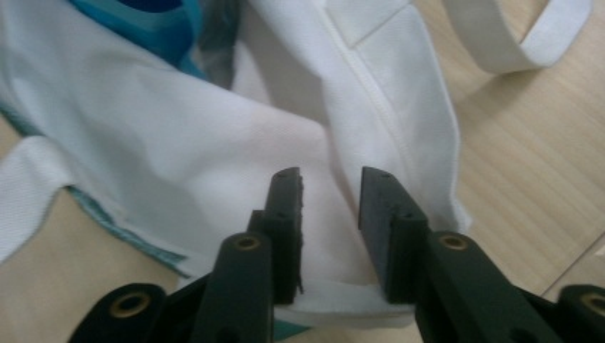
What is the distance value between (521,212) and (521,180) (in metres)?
0.017

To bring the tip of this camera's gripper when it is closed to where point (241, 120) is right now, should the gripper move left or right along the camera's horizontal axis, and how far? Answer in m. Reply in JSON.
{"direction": "left", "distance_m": 0.029}

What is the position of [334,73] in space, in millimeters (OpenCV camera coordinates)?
(10, -31, 97)

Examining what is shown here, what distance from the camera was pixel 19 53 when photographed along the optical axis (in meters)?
0.153

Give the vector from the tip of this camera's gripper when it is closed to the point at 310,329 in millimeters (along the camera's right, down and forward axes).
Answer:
(-5, 60, 19)

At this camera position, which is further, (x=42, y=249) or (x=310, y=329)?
(x=42, y=249)

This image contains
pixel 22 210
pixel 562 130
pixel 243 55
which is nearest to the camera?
pixel 22 210

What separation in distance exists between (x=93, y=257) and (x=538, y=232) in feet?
0.729

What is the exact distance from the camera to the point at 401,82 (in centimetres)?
10.7

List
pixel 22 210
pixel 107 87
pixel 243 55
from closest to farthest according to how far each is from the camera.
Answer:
pixel 22 210 < pixel 107 87 < pixel 243 55

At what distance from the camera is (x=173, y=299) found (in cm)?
6.1

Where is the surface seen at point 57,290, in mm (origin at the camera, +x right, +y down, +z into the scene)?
(-120, 59, 151)

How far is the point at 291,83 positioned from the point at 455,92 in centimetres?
11.3

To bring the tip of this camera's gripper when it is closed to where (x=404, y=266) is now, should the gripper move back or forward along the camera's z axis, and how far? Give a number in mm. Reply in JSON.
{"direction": "back", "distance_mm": 38}

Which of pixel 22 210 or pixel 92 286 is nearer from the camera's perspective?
pixel 22 210

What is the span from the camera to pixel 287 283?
2.97 inches

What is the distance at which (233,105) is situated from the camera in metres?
0.103

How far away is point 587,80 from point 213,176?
21.8 centimetres

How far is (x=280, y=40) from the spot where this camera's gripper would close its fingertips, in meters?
0.061

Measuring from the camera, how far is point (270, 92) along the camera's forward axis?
0.144 metres

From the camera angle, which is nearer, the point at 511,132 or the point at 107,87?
the point at 107,87

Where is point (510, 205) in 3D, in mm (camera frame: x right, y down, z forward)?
(106, 17, 157)

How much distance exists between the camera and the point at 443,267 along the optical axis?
61mm

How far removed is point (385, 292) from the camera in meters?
0.078

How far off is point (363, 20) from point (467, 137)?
92 mm

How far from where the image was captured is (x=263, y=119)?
106 millimetres
